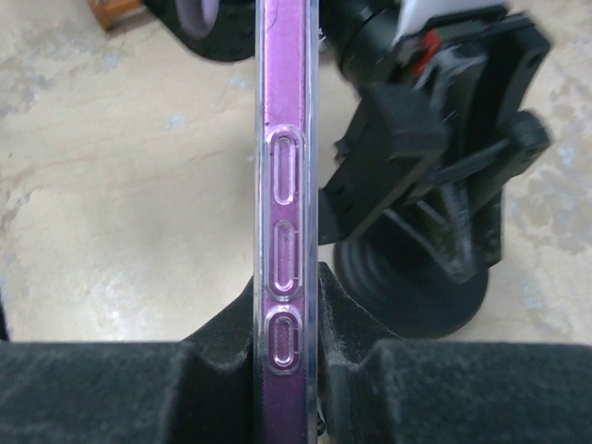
Input: What distance separates the spot at (281, 377) from the camera? I need it in centimeters. Roughly is fine. Return JSON.
Output: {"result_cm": 7}
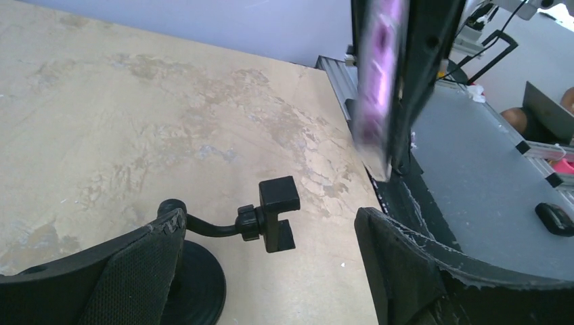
Input: What distance separates the spot at (379, 34) from the camera? I need it in centimeters. Roughly is fine. Return JSON.
Output: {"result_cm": 17}
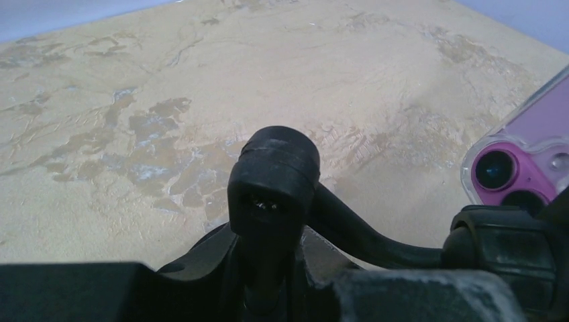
Input: What distance separates the spot at (104, 102) from the camera? I need it in centimeters. Roughly is fine. Return JSON.
Output: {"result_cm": 27}
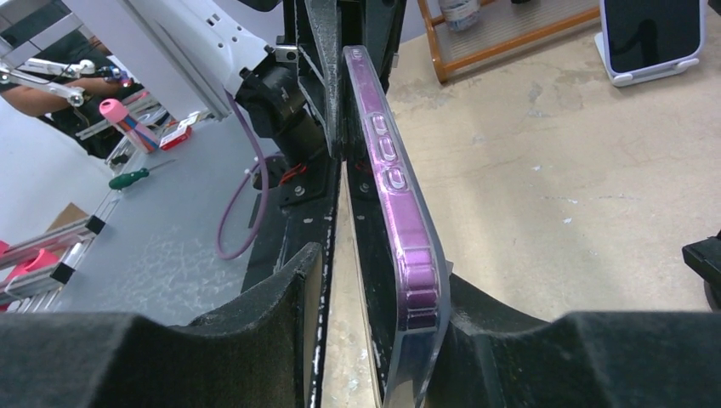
Input: What distance separates the spot at (337, 365) from the camera? I need it in centimeters. Roughly is fine. Return JSON.
Output: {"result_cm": 32}
